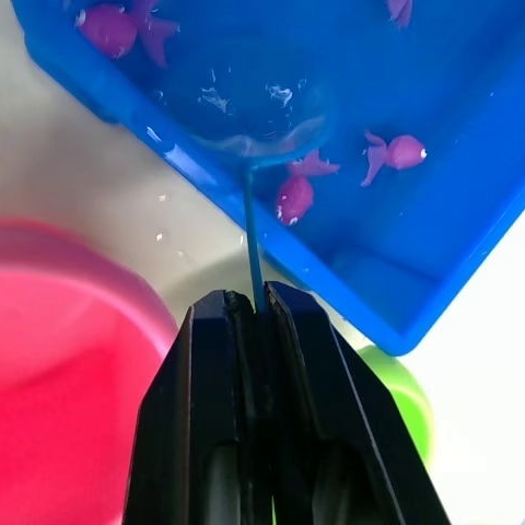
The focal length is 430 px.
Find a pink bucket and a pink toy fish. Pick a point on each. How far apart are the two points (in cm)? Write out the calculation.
Pink bucket: pixel (21, 345), depth ≈ 18.9 cm
Pink toy fish: pixel (111, 27), depth ≈ 16.3 cm
Difference in the image plane ≈ 13.5 cm
Depth difference = 18.9 - 16.3 = 2.6 cm
Total distance = √(difference in the image plane² + depth difference²) = √(13.5² + 2.6²) = 13.7 cm
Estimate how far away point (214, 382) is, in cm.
6.1
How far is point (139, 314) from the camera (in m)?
0.122
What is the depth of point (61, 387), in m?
0.195
